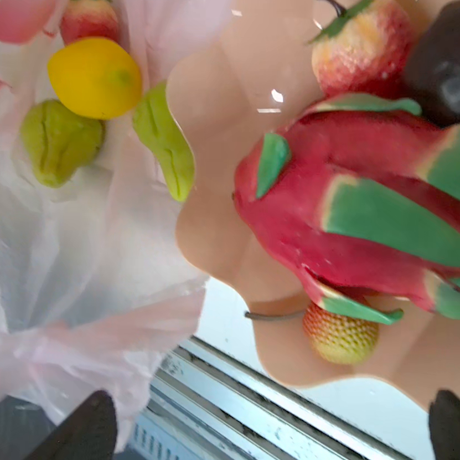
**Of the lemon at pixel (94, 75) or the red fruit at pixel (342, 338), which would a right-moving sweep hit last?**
the red fruit

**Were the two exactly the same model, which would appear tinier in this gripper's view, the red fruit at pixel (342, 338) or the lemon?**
the lemon

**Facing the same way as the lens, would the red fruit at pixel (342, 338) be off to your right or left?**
right

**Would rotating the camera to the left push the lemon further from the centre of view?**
no

